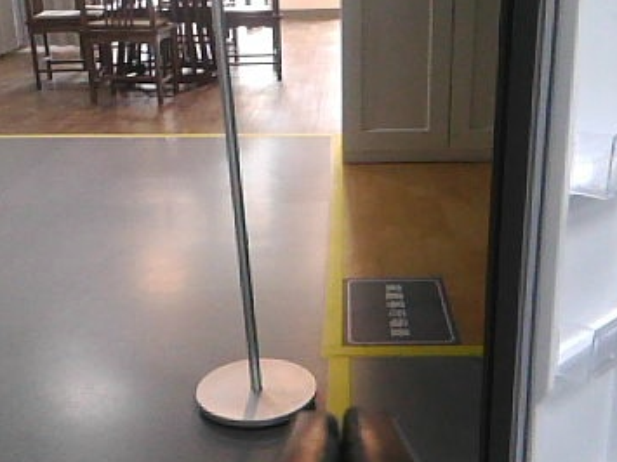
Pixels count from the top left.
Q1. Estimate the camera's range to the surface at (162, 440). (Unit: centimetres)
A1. Around 183.8 cm

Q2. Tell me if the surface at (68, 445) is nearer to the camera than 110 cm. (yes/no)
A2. No

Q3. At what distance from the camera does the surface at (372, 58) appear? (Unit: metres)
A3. Around 3.883 m

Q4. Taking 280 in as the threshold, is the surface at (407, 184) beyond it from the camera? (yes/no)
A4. No

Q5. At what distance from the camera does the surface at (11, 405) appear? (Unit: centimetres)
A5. Around 201.6 cm

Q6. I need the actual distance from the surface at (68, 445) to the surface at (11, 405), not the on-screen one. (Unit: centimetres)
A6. Around 25.5 cm

